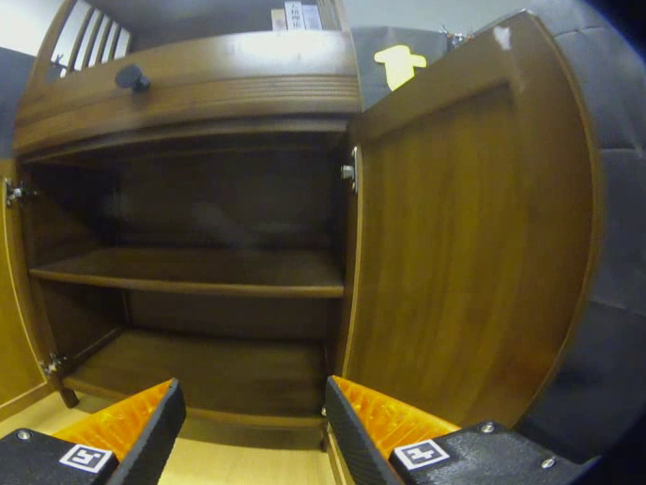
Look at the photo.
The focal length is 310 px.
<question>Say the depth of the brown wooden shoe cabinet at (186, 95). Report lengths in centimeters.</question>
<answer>29.4 centimeters</answer>
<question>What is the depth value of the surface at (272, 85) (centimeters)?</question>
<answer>30.3 centimeters</answer>
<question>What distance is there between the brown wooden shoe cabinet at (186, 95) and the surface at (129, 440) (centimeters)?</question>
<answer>37.6 centimeters</answer>
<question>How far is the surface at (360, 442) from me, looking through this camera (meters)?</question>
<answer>0.089 meters</answer>
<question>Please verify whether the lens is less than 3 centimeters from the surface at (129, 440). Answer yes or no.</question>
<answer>no</answer>
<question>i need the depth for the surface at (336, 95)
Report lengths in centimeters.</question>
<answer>31.6 centimeters</answer>
